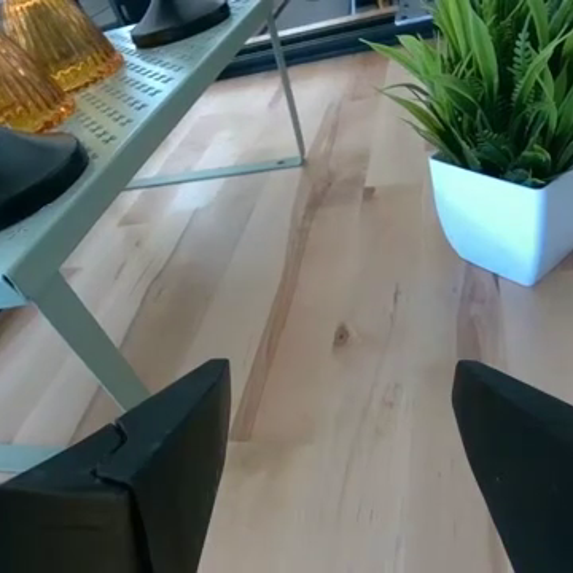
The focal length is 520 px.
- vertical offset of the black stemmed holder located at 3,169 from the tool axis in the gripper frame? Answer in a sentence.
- Nudge it 3.5 cm up.
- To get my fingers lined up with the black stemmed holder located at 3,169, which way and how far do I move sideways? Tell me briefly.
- 11.0 cm left, roughly.
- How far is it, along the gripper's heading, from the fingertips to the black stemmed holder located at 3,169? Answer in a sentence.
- I'd say 8.1 cm.
